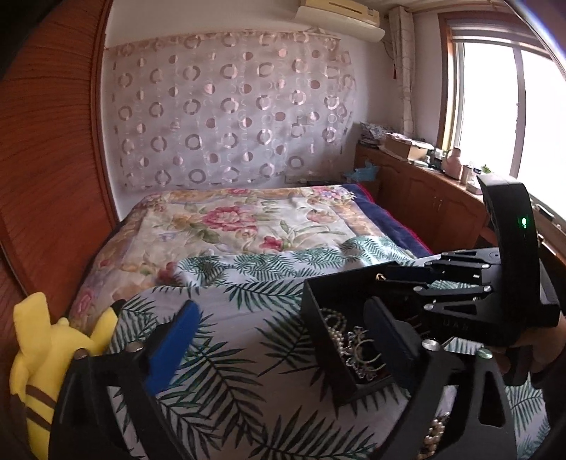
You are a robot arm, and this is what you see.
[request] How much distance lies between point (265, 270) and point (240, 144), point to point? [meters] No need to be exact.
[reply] about 1.48 m
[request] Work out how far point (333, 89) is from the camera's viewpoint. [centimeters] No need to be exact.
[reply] about 165 cm
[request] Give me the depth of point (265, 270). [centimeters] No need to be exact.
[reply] about 70 cm
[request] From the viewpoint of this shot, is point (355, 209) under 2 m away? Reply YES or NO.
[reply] YES
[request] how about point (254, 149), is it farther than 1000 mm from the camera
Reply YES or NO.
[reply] YES
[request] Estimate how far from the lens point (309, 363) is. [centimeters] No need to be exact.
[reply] about 20 cm
